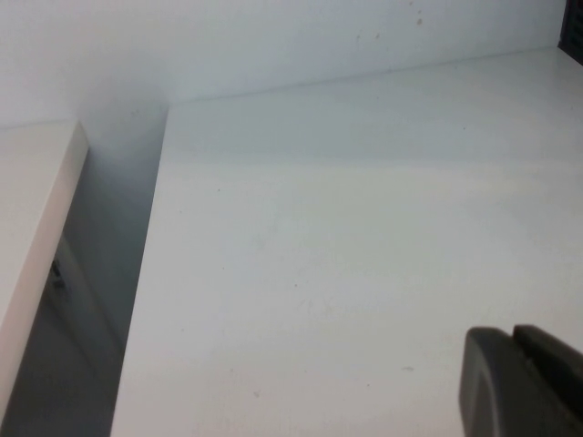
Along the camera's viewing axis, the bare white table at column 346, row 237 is 38.9 cm out.
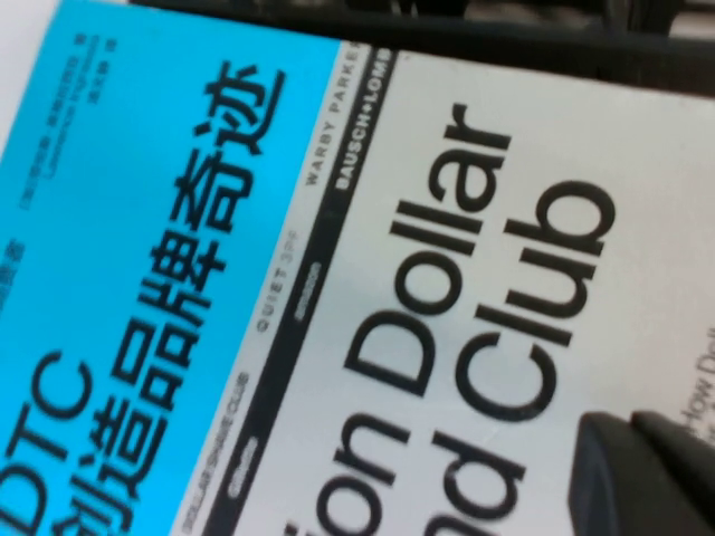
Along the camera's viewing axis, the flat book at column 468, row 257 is 16.4 cm out.
